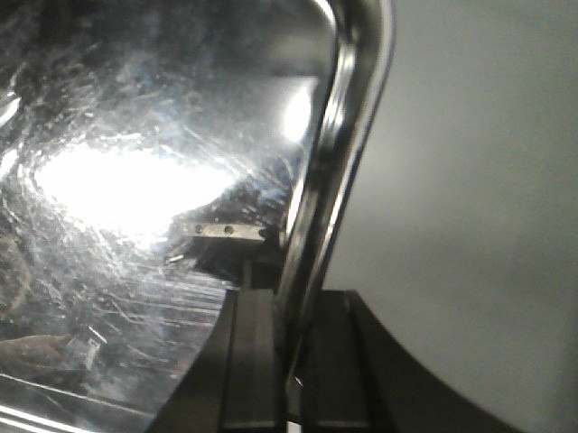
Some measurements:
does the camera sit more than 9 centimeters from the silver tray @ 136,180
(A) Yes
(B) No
(A) Yes
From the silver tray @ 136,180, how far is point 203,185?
2.1 centimeters
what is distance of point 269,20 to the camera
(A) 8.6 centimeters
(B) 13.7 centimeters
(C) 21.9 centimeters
(B) 13.7 centimeters
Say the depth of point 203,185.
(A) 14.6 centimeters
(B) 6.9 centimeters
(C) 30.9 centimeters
(A) 14.6 centimeters
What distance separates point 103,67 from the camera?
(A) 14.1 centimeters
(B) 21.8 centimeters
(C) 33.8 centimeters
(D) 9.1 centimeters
(A) 14.1 centimeters
